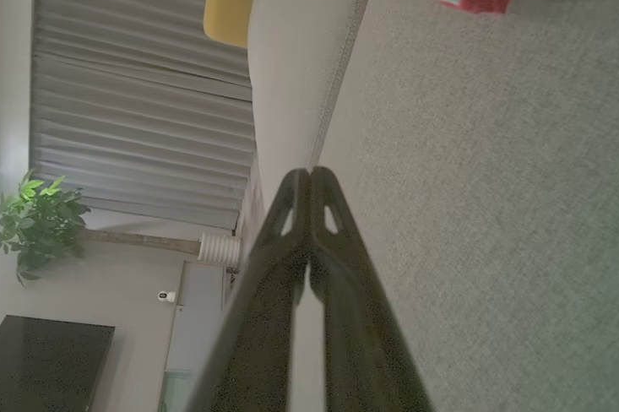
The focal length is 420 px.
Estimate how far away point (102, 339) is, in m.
2.779
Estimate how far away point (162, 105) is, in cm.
395.1
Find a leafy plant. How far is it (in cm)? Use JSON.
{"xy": [40, 223], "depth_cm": 324.2}
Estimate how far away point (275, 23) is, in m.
1.226
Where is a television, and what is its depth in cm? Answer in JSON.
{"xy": [32, 379], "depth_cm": 242.8}
